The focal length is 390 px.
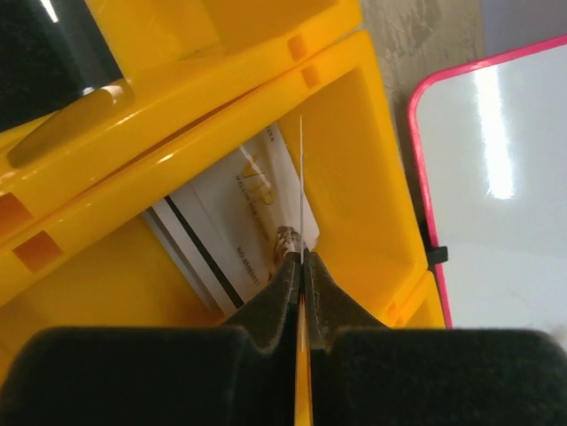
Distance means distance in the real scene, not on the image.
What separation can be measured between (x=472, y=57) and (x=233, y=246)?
0.304 meters

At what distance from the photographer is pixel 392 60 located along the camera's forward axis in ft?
0.897

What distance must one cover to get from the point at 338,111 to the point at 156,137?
0.083m

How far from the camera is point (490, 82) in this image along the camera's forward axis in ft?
0.804

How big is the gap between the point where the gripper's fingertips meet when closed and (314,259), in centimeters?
2.0

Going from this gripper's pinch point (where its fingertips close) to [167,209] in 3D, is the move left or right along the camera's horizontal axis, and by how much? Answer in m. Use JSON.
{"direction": "left", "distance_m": 0.055}

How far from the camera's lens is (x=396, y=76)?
0.278 metres

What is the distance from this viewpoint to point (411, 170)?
0.304 metres

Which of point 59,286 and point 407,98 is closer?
point 59,286

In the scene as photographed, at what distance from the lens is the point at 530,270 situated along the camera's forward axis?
0.301m

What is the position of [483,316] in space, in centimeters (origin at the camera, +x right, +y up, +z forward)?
(17.7, -9.1, 32.8)

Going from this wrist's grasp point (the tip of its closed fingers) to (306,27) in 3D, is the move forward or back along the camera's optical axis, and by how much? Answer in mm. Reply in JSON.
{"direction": "back", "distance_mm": 29}

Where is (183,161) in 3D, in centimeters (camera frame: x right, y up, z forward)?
(-2.5, 1.3, 9.9)

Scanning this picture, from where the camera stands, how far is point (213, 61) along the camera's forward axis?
0.377ft

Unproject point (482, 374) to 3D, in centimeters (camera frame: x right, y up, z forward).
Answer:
(1.6, -1.3, 3.0)

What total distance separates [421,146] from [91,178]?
0.765ft

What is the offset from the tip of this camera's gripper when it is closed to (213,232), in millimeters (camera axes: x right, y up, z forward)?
(-39, 9, 27)

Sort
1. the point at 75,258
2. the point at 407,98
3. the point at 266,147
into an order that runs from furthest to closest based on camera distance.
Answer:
the point at 407,98, the point at 266,147, the point at 75,258

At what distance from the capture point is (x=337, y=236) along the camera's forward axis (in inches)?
8.27

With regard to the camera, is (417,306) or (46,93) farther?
(417,306)

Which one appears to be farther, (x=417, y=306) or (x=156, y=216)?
(x=417, y=306)

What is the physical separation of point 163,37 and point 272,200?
0.283 ft

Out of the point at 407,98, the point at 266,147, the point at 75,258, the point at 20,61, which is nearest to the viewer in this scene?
the point at 20,61

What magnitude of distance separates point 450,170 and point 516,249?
9.0 centimetres

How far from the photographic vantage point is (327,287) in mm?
103

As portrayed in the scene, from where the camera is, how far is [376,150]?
0.515ft

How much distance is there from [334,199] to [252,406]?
0.519 feet
